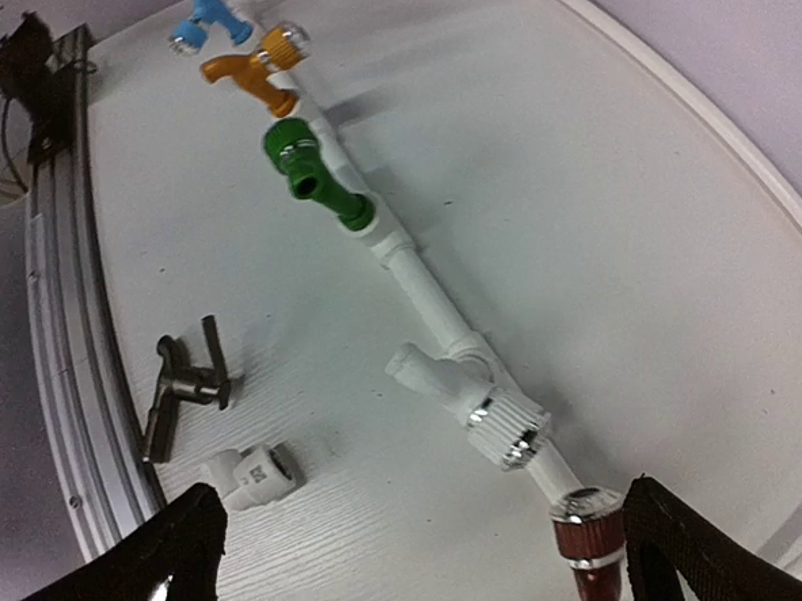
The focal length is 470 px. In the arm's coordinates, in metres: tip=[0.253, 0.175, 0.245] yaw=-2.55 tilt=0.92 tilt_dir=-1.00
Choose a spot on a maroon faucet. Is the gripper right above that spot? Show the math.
Maroon faucet: pixel (586, 547)
Going straight down, the gripper lands at: (418, 496)
Gap right in the picture ~ 0.078 m
Gap up in the picture ~ -0.029 m
Picture right, in the arm's axes = (cos(yaw), sin(yaw)) = (cos(-2.55), sin(-2.55)) = (-0.830, -0.558)
Picture up, in the arm's axes = (-sin(yaw), cos(yaw)) = (0.558, -0.830)
Move = gap right * picture right + gap up * picture up = 0.078 * (-0.830, -0.558) + (-0.029) * (0.558, -0.830) = (-0.081, -0.019) m
Goal = tip + move = (0.253, 0.175) + (-0.081, -0.019) = (0.172, 0.156) m
Length of the move = sqrt((-0.081)**2 + (-0.019)**2) = 0.083 m
Lined up (within 0.02 m)? 0.083 >= 0.02, so no
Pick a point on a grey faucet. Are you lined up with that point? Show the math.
Grey faucet: pixel (183, 390)
Going straight down, the gripper lands at: (418, 496)
Gap right in the picture ~ -0.184 m
Gap up in the picture ~ 0.071 m
Picture right, in the arm's axes = (cos(yaw), sin(yaw)) = (cos(-2.55), sin(-2.55)) = (-0.830, -0.558)
Picture up, in the arm's axes = (-sin(yaw), cos(yaw)) = (0.558, -0.830)
Move = gap right * picture right + gap up * picture up = -0.184 * (-0.830, -0.558) + 0.071 * (0.558, -0.830) = (0.192, 0.044) m
Goal = tip + move = (0.253, 0.175) + (0.192, 0.044) = (0.445, 0.219) m
Length of the move = sqrt(0.192**2 + 0.044**2) = 0.197 m
Lined up (within 0.02 m)? 0.197 >= 0.02, so no
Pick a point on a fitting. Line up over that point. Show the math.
Fitting: pixel (251, 471)
Going straight down, the gripper lands at: (418, 496)
Gap right in the picture ~ -0.116 m
Gap up in the picture ~ 0.013 m
Picture right, in the arm's axes = (cos(yaw), sin(yaw)) = (cos(-2.55), sin(-2.55)) = (-0.830, -0.558)
Picture up, in the arm's axes = (-sin(yaw), cos(yaw)) = (0.558, -0.830)
Move = gap right * picture right + gap up * picture up = -0.116 * (-0.830, -0.558) + 0.013 * (0.558, -0.830) = (0.104, 0.054) m
Goal = tip + move = (0.253, 0.175) + (0.104, 0.054) = (0.357, 0.229) m
Length of the move = sqrt(0.104**2 + 0.054**2) = 0.117 m
Lined up already (within 0.02 m)? 0.117 >= 0.02, so no
